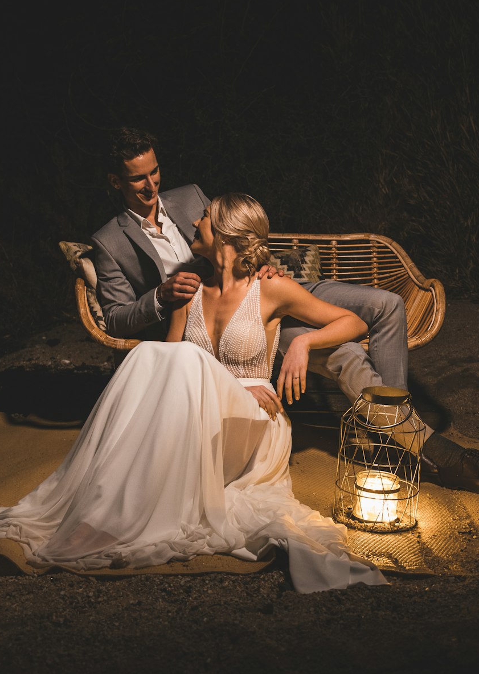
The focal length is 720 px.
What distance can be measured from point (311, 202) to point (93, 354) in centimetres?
230

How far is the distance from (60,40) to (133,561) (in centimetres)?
555

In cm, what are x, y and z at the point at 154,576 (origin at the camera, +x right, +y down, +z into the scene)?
(-28, 78, 235)

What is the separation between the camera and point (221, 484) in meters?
2.51

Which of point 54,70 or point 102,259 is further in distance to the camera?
point 54,70

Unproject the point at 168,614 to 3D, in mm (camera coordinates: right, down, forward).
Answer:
(-206, 812, 2114)

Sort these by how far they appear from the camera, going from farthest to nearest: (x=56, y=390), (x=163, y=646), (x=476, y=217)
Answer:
(x=476, y=217), (x=56, y=390), (x=163, y=646)

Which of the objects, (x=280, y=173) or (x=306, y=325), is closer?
(x=306, y=325)

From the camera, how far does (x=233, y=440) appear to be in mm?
2624

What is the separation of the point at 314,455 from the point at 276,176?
3589 mm

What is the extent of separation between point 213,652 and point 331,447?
5.61ft

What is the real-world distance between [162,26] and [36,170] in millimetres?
1741

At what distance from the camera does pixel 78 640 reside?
197 cm

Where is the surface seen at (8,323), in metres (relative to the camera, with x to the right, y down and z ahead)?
(-1.92, -0.11, 5.99)

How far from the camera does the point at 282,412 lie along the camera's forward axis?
2.88 metres

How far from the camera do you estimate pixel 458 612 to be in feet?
6.70

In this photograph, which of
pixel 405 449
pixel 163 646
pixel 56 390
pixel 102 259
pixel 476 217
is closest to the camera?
pixel 163 646

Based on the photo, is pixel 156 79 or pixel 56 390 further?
pixel 156 79

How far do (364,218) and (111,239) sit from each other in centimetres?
294

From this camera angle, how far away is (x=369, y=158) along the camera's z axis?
6.07m

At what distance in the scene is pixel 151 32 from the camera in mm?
6370

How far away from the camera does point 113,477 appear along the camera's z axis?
7.82 ft

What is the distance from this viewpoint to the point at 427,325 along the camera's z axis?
334 centimetres
